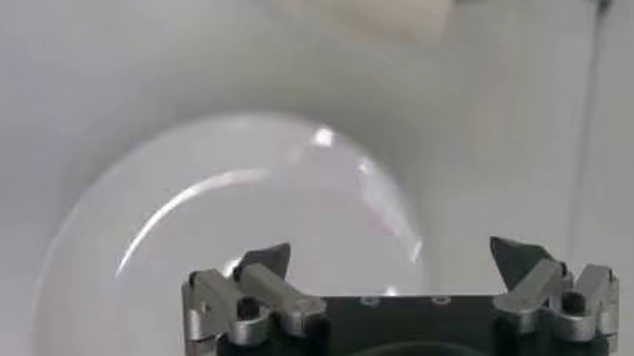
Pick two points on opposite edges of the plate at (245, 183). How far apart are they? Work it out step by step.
Physical span ~ 29.1 cm
Opposite edges: (35, 337), (384, 169)
Span in pixels = sqrt((384 - 35)**2 + (337 - 169)**2) = 387 px
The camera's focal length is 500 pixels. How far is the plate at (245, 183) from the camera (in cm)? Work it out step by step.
Depth = focal length * physical span / span in pixels = 500 * 29.1 / 387 = 37.6 cm
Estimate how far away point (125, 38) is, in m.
0.39
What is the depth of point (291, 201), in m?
0.43
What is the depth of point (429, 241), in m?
0.48
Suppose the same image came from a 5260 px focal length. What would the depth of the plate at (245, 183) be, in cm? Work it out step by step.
Depth = focal length * physical span / span in pixels = 5260 * 29.1 / 387 = 395.5 cm
